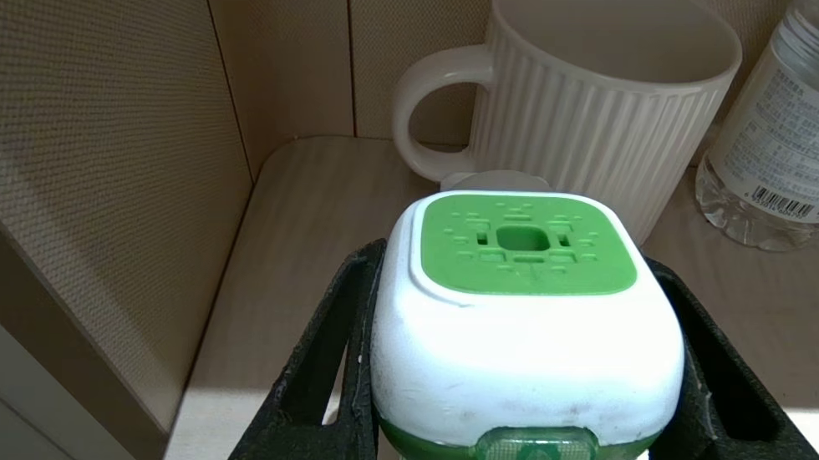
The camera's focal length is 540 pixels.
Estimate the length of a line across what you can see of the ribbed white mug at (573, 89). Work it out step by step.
Physical size ≈ 10.6 cm
Opposite edges: (440, 51), (707, 129)
Size in the image = sqrt((707 - 440)^2 + (129 - 51)^2) = 278 px
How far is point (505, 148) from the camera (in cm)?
21.6
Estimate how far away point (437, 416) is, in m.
0.076
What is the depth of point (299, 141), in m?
0.298
